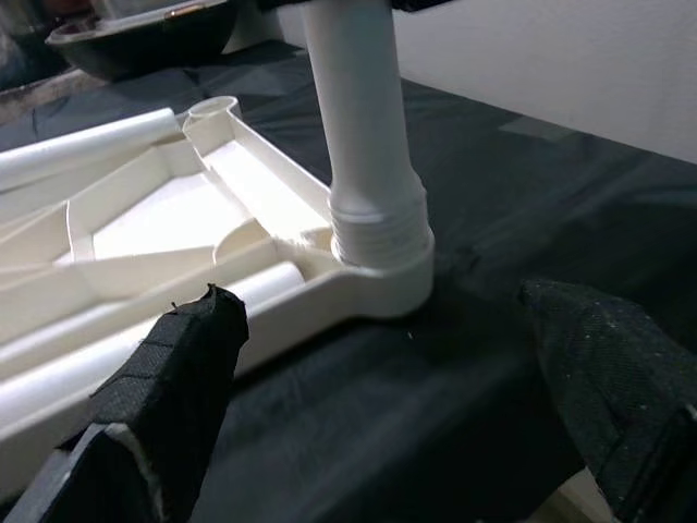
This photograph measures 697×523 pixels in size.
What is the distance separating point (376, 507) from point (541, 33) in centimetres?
43.1

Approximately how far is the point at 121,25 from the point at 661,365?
0.87 metres

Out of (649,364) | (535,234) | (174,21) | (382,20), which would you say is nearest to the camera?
(649,364)

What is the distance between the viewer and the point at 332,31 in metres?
0.17

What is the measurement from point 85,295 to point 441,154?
29.4 cm

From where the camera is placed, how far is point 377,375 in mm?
223

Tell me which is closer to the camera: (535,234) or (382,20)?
(382,20)

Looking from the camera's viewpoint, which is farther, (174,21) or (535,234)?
(174,21)

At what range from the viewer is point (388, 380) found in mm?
219

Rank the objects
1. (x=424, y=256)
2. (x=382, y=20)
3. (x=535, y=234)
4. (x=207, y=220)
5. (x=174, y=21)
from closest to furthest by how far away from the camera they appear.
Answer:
(x=382, y=20) → (x=424, y=256) → (x=535, y=234) → (x=207, y=220) → (x=174, y=21)

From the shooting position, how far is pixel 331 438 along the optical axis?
20.0 cm

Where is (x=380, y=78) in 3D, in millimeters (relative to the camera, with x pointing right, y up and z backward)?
(10, 73, -179)

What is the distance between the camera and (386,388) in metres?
0.22

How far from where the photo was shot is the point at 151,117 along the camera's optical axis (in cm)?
41.6

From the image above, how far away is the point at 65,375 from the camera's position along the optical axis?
0.654 ft

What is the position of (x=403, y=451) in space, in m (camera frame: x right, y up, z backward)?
(0.021, -0.082, -0.191)

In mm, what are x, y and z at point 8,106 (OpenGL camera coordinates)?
(-731, 325, -926)

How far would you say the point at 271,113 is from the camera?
536 mm

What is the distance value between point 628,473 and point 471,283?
0.647ft

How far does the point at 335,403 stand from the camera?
0.703ft

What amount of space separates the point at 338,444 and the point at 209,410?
0.432 ft

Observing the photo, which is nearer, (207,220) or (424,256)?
(424,256)

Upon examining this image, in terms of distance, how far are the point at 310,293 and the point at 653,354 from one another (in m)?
0.17
